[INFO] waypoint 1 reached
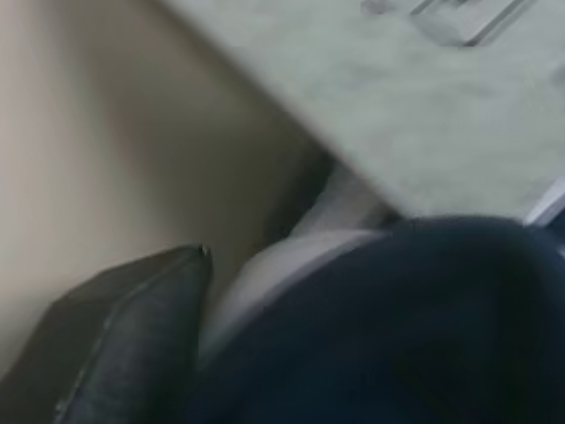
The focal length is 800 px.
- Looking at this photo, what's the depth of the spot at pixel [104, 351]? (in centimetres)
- Depth: 7 cm.
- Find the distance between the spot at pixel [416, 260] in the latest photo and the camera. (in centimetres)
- Close to 9 cm.
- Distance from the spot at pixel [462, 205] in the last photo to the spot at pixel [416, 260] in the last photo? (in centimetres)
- Close to 1 cm.
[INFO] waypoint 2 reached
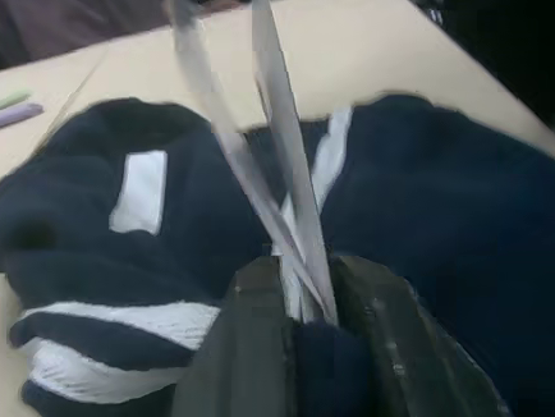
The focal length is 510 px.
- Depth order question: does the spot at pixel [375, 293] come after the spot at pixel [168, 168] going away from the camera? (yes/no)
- No.
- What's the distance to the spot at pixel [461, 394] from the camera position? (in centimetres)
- It's about 6 cm away.
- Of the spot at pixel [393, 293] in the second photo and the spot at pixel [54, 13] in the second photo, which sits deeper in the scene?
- The spot at pixel [54, 13] in the second photo, it's more distant.
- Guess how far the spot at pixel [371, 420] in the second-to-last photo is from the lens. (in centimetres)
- Roughly 8 cm.
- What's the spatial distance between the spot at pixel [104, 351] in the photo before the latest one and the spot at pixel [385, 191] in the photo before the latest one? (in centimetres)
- Around 4 cm.
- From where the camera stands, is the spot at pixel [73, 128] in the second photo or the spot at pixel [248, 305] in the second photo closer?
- The spot at pixel [248, 305] in the second photo sits closer.
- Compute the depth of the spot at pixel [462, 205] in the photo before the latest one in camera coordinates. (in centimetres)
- Around 9 cm.
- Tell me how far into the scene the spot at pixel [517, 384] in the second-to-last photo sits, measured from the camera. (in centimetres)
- 8 cm.
